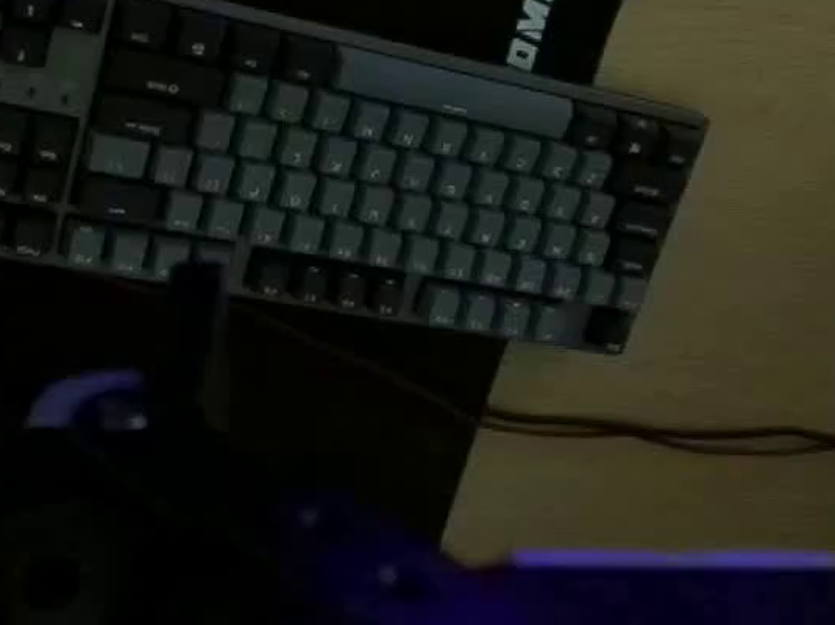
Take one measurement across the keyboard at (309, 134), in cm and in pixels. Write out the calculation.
True span: about 13.4 cm
Opposite edges: (277, 301), (331, 28)
Span in pixels = sqrt((331 - 277)^2 + (301 - 28)^2) = 278 px
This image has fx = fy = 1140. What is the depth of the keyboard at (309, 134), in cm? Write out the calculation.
Distance from the camera = focal length * true span / span in pixels = 1140 * 13.4 / 278 = 54.9 cm
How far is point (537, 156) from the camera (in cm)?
54.3
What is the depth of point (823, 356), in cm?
65.8
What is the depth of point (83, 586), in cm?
11.6
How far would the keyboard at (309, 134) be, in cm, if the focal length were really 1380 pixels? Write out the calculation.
Distance from the camera = focal length * true span / span in pixels = 1380 * 13.4 / 278 = 66.5 cm
